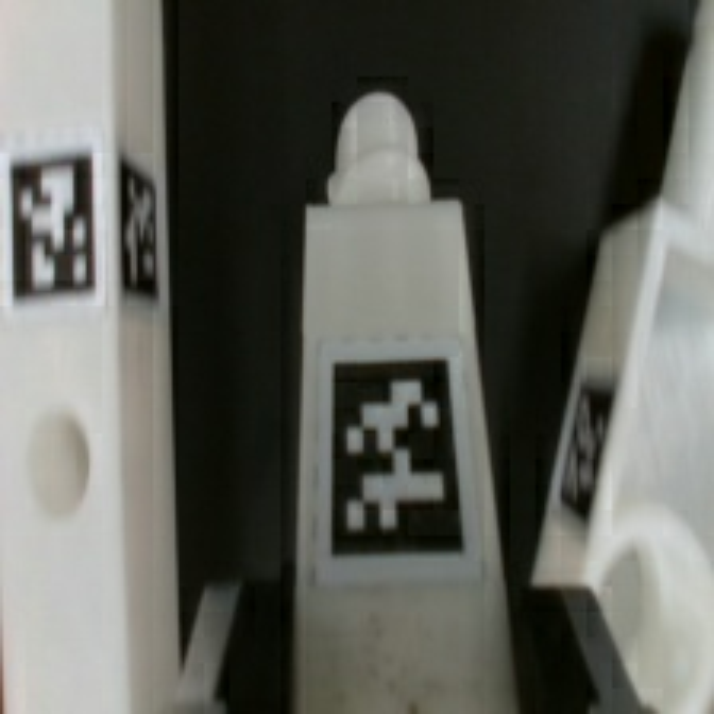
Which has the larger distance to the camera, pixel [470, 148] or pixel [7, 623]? Pixel [470, 148].
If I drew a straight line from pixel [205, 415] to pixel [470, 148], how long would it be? About 9 cm.
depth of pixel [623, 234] About 13 cm.
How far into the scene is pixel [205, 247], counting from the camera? About 15 cm.
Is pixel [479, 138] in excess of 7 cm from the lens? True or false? True.
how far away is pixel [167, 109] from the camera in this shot About 15 cm.
